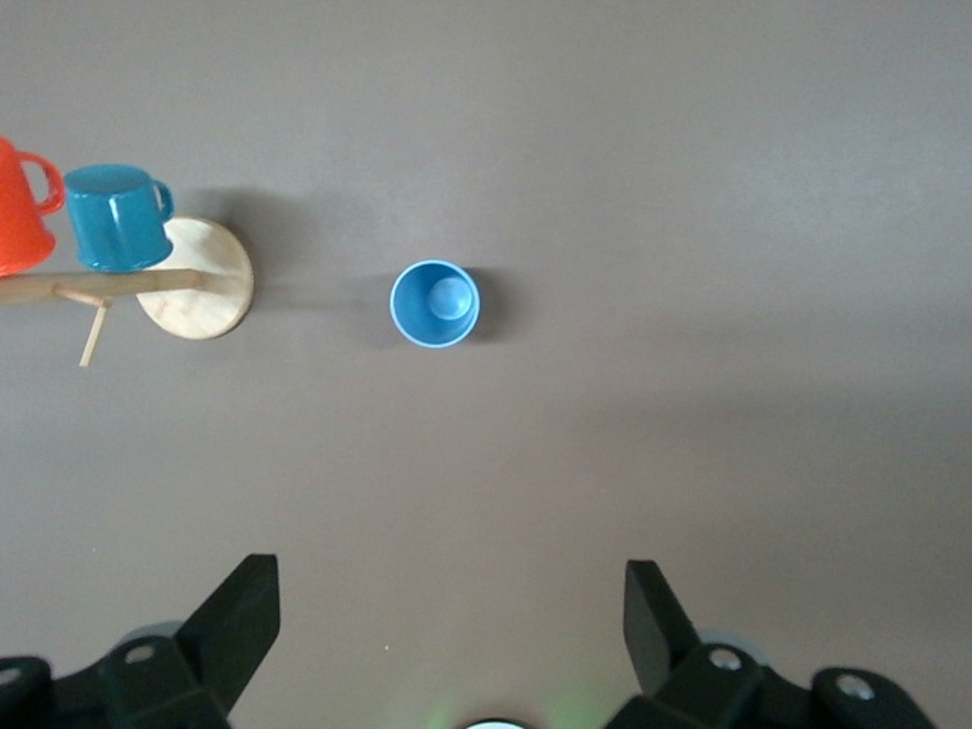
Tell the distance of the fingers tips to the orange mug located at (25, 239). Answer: Around 386 mm, I'd say.
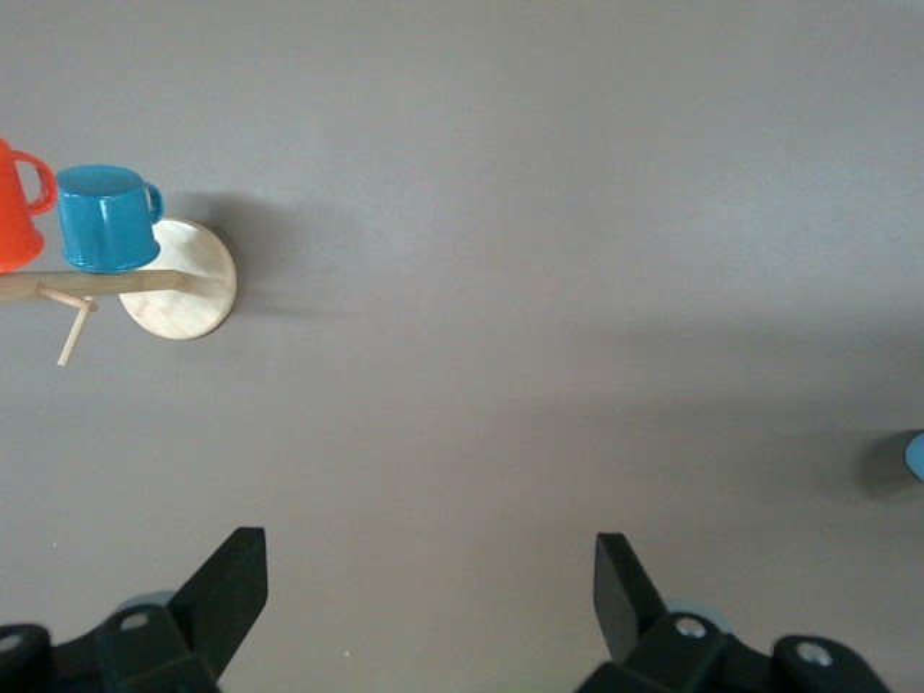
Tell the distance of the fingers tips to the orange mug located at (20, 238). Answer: Around 362 mm, I'd say.
